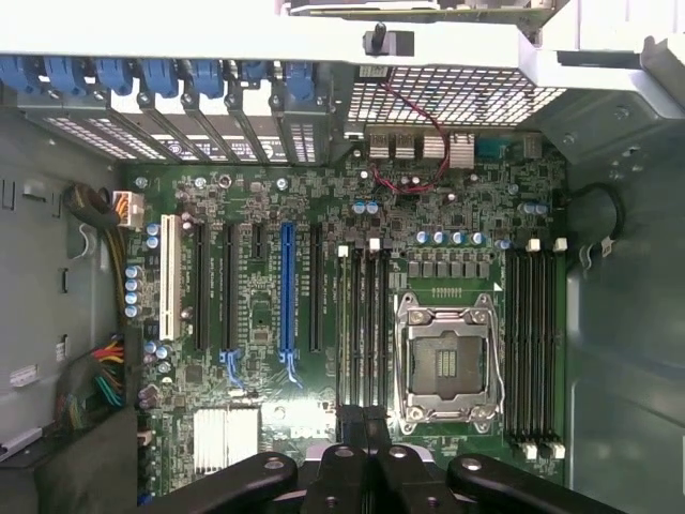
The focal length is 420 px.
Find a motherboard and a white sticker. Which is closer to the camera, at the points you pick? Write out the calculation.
Motherboard: pixel (298, 291), depth: about 30.9 cm
White sticker: pixel (367, 72), depth: about 17.3 cm
Compare the depths: 17.3 < 30.9
Closer: white sticker
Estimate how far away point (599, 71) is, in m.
0.18
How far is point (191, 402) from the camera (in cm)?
30.4
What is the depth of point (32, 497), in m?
0.18
